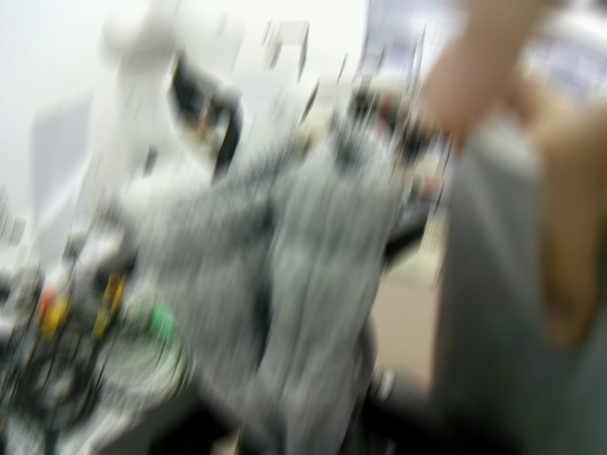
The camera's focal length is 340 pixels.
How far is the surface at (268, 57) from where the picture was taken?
2.30 m
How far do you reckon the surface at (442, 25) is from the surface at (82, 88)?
4.73 m
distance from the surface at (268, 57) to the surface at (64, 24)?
1.56 m
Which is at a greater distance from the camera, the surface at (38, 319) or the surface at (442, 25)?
the surface at (442, 25)
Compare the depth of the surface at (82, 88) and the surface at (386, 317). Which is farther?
the surface at (82, 88)
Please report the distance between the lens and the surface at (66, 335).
0.68 m
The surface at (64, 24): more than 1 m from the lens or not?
yes
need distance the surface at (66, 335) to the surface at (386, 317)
0.75 m
